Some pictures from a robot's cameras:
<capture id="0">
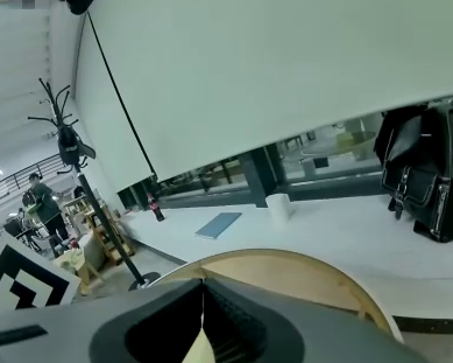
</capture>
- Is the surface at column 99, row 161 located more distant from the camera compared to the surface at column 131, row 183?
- Yes
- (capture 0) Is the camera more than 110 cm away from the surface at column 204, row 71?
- No
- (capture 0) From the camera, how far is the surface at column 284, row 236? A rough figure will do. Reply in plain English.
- The distance between the camera and the surface at column 284, row 236 comes out to 59 cm.
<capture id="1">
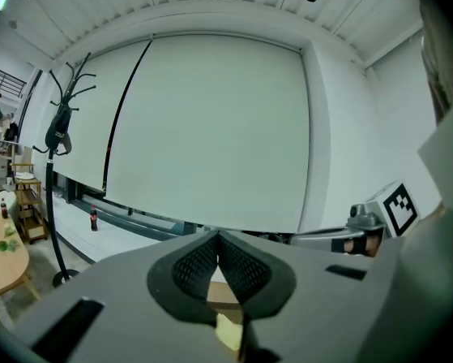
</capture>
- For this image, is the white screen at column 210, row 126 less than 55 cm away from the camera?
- No
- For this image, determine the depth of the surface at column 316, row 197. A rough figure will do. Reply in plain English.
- The distance between the lens and the surface at column 316, row 197 is 84 cm.
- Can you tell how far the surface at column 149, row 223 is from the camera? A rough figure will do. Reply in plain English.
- The distance between the camera and the surface at column 149, row 223 comes out to 116 cm.
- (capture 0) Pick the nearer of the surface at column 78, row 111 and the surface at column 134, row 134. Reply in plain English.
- The surface at column 78, row 111 and the surface at column 134, row 134 differ in depth, and the closer of them is the surface at column 134, row 134.
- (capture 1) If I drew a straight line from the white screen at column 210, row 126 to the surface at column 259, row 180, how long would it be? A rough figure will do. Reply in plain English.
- The distance of the white screen at column 210, row 126 from the surface at column 259, row 180 is about 54 cm.
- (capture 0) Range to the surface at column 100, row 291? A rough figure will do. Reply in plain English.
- The estimated depth of the surface at column 100, row 291 from the camera is 123 cm.
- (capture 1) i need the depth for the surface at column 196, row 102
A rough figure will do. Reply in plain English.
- The range from the camera to the surface at column 196, row 102 is 84 cm.
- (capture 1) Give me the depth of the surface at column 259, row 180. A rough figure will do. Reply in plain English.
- The picture puts the surface at column 259, row 180 at a depth of 91 cm.
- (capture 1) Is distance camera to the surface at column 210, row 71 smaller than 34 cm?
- No
